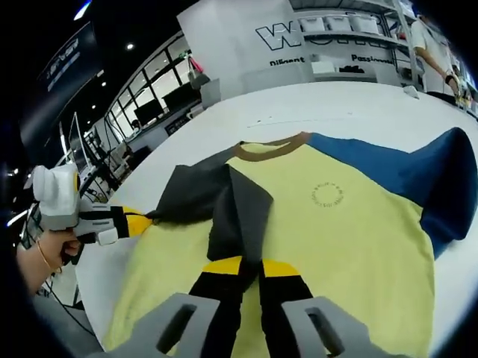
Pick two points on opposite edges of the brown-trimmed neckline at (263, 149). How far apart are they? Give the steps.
Real size ≈ 12.2 cm
Edge pixels: (234, 154), (306, 142)
Size in pixels = sqrt((306 - 234)^2 + (154 - 142)^2) = 73 px
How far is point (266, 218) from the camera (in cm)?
15.0
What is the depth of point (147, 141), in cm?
196.6
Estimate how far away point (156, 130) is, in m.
1.809
